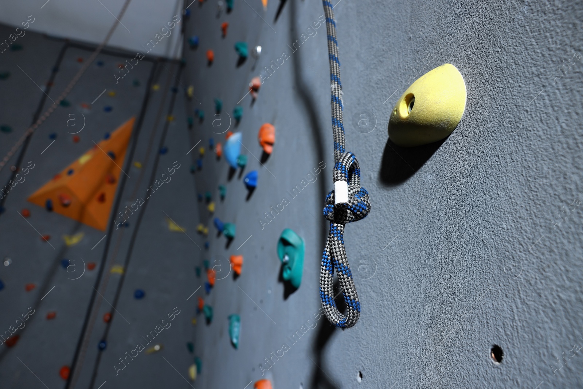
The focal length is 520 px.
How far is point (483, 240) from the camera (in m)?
0.456
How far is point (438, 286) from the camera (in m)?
0.494
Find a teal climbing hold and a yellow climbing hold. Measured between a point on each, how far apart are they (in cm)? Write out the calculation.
Teal climbing hold: pixel (291, 256), depth ≈ 77.5 cm
Yellow climbing hold: pixel (429, 108), depth ≈ 48.9 cm
Gap across the image ≈ 21.5 cm
Depth gap = 77.5 - 48.9 = 28.6 cm
Total distance = √(gap across the image² + depth gap²) = √(21.5² + 28.6²) = 35.8 cm
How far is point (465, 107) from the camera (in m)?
0.485
